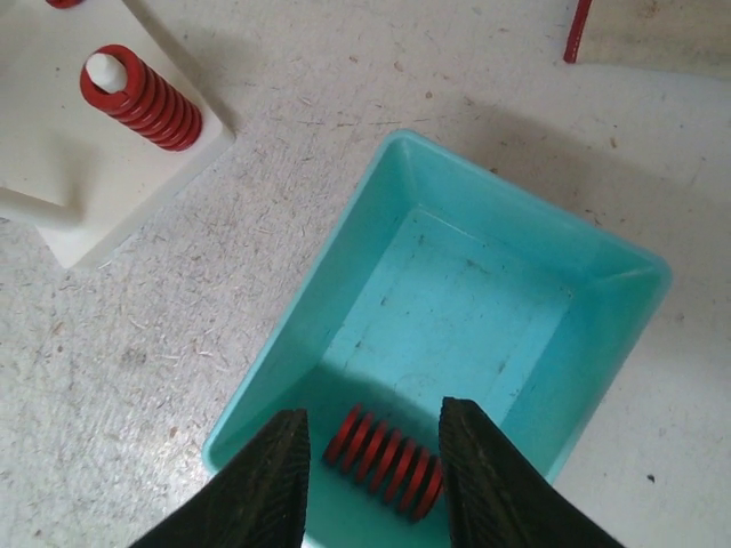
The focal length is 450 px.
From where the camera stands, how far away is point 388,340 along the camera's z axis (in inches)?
8.70

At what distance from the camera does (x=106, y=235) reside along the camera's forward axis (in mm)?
238

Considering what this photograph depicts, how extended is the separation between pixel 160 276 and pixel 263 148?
90 millimetres

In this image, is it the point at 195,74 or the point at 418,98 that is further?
the point at 195,74

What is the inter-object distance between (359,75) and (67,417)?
24.7 cm

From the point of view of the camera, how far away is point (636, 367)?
0.20m

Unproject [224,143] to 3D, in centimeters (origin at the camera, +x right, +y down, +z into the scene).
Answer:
(-7.5, -7.1, 24.2)

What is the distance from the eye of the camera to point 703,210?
0.21 meters

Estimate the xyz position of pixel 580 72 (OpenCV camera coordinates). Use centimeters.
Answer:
(11.1, -10.1, 22.3)

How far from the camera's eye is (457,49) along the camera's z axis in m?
0.23

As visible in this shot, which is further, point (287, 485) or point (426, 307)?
point (426, 307)

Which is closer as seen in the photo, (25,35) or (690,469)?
(690,469)

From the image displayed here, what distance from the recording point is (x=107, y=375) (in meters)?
0.24

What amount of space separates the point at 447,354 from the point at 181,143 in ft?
0.57

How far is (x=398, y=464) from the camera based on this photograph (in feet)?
0.62

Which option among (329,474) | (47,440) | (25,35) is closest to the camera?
(329,474)

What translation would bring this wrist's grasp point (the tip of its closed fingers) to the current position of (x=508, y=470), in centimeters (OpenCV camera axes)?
(2.0, -0.5, -3.4)

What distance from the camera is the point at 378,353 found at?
22.1cm

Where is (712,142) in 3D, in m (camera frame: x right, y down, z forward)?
(0.167, -0.062, 0.210)

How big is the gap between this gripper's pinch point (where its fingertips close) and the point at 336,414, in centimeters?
13.1

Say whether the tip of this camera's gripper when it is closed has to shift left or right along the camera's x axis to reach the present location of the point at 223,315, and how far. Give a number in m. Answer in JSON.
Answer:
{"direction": "left", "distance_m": 0.075}

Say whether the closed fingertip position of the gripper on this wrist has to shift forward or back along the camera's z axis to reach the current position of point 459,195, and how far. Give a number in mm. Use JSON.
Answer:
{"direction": "forward", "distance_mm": 88}

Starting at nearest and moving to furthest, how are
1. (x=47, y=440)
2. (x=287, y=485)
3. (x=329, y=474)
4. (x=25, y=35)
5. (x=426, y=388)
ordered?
(x=287, y=485) → (x=329, y=474) → (x=426, y=388) → (x=47, y=440) → (x=25, y=35)

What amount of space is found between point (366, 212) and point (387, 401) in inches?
3.82

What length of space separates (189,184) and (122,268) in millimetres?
61

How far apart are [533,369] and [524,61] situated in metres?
0.16

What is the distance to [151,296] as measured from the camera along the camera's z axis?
24.3cm
